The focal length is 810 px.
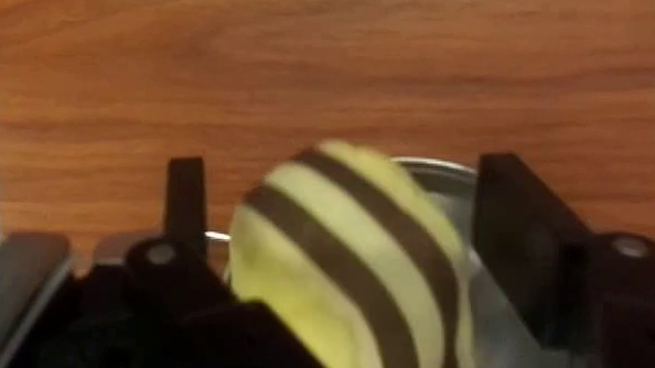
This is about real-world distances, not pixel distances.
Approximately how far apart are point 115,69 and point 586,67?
133 millimetres

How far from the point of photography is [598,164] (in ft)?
0.73

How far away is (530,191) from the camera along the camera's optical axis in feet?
0.49

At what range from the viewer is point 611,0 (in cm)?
21.3

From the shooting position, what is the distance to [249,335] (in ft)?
0.33

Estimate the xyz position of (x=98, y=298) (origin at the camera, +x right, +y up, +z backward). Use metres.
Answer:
(-0.032, -0.016, -0.111)

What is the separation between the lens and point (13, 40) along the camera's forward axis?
0.809ft

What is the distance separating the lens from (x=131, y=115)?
244 mm

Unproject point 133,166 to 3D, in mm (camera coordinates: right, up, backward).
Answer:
(-60, 5, -247)

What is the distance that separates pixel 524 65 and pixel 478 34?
0.047 feet

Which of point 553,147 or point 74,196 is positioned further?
point 74,196

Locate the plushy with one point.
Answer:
(349, 262)

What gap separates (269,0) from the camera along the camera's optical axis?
229 millimetres

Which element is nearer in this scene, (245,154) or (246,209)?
(246,209)

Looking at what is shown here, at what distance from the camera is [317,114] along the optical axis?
0.23 meters

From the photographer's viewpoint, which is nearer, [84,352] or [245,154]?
[84,352]

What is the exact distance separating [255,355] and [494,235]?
6.0 cm

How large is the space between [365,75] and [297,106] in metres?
0.02
